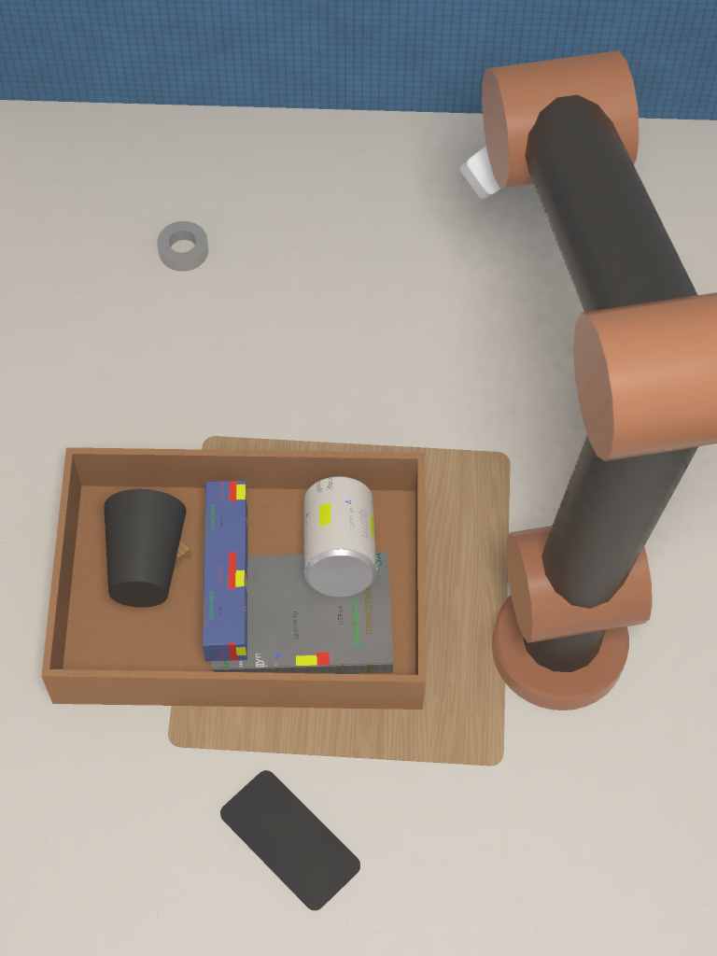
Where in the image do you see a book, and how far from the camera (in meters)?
(313, 623), 1.809 meters

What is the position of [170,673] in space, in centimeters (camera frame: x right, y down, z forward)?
(-18.6, 19.4, 173.0)

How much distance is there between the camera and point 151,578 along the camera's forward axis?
1.755m

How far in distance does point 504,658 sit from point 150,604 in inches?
14.43

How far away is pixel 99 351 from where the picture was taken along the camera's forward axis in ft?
6.566

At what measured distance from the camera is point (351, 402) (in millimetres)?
1970

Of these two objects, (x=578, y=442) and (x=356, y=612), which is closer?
(x=356, y=612)

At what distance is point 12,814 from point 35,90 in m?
0.918

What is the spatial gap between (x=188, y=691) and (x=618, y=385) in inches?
28.50

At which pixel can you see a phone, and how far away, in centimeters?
(290, 840), 172.0 centimeters

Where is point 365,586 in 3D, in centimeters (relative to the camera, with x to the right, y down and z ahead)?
(0.7, 11.2, 180.5)

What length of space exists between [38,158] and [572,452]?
2.462ft

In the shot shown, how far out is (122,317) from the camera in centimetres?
202.3

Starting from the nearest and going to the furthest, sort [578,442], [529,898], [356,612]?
[529,898]
[356,612]
[578,442]

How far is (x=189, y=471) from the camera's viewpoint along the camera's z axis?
1881 millimetres

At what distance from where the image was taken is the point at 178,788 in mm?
1754

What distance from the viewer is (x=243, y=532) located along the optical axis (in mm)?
1816

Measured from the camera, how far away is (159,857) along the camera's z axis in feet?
5.642

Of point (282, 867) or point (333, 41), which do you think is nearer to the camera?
point (282, 867)
